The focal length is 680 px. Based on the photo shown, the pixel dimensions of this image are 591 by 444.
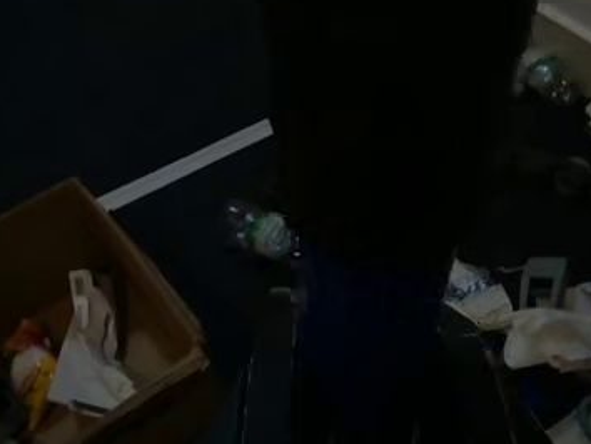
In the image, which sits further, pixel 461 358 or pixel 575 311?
pixel 575 311

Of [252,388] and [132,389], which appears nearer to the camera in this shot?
[252,388]

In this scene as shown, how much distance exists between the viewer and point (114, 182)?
102.8cm

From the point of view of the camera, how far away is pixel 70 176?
1.05 metres

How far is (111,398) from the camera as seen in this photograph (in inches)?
29.45

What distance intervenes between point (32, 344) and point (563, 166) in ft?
2.31

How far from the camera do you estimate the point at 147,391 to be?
61.0cm

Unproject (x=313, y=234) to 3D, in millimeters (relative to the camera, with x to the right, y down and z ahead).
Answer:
(2, 1, 70)

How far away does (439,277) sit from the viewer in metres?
0.07

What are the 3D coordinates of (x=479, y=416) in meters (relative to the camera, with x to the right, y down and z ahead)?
(0.020, 0.021, 0.075)

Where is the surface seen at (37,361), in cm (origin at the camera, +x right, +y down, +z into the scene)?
(-29.5, 15.9, 78.4)

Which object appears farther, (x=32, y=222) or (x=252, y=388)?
(x=32, y=222)

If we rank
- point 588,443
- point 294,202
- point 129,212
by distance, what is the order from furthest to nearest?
point 129,212
point 588,443
point 294,202

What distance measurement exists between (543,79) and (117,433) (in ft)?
2.51

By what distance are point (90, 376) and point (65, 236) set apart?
17.0cm

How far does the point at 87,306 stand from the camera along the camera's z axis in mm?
800

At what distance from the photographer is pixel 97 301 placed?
31.84 inches

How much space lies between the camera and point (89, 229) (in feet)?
2.71

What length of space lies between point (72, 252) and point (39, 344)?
11.4 cm

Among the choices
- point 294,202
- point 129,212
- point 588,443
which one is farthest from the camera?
point 129,212

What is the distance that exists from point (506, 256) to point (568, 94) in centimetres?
30.3

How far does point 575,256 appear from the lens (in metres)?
0.83

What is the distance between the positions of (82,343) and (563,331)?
1.754ft
